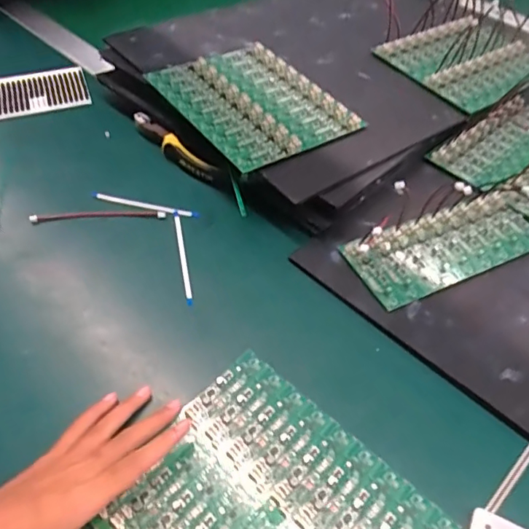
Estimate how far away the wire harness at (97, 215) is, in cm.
52.5
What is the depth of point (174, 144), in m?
0.57
